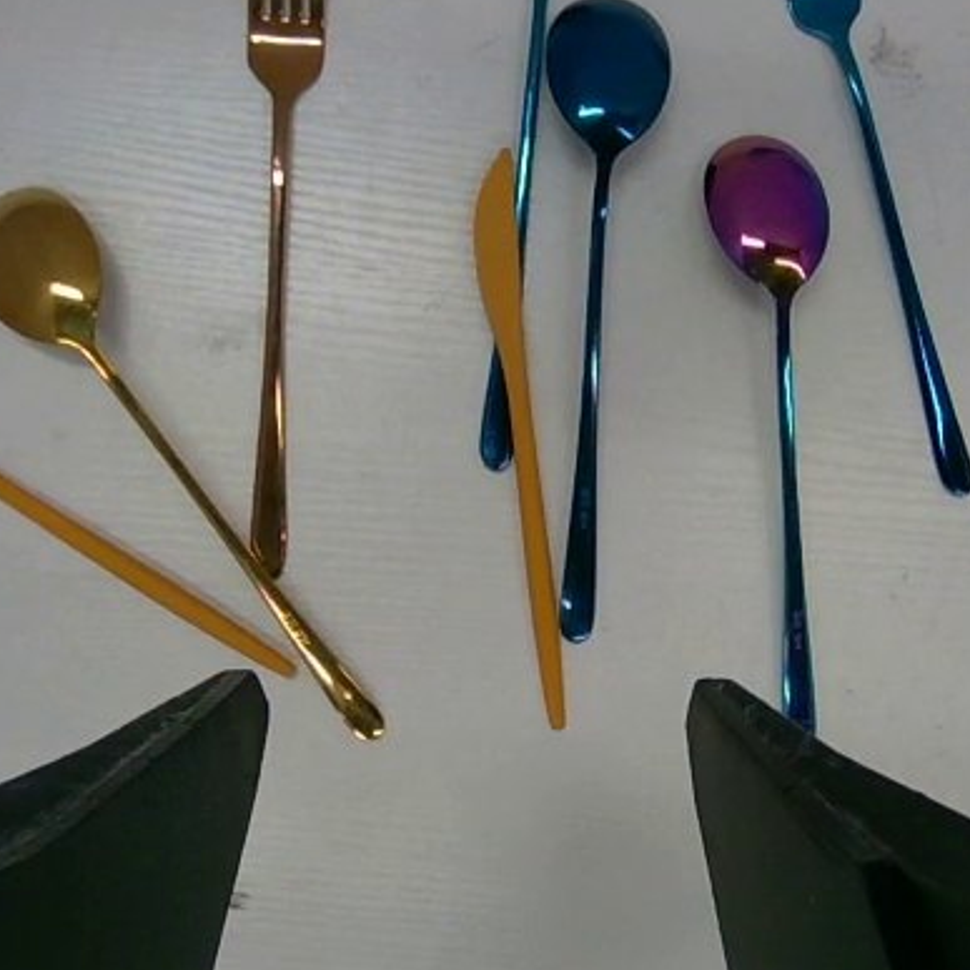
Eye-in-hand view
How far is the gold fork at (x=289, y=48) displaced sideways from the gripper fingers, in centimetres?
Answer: 6.5cm left.
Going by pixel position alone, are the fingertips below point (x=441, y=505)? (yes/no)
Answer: Yes.
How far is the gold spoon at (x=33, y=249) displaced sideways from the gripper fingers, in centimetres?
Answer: 14.1cm left.
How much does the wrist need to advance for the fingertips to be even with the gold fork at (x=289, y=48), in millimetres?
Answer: Approximately 238mm.
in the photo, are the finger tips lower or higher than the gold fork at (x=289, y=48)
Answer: Lower.
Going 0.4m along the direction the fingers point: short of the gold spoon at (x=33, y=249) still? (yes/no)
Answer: No.
